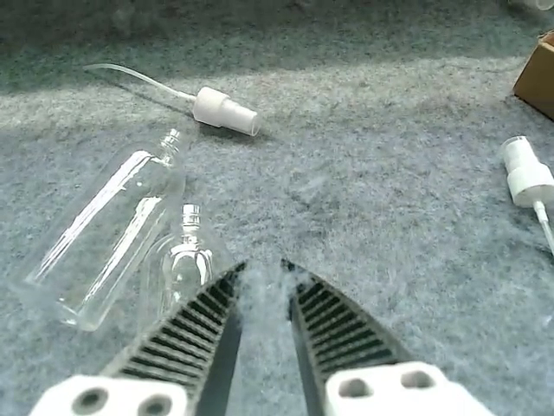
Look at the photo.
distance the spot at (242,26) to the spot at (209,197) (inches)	7
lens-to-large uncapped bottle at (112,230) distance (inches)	7
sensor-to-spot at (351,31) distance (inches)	13
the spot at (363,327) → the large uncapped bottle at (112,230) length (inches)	5
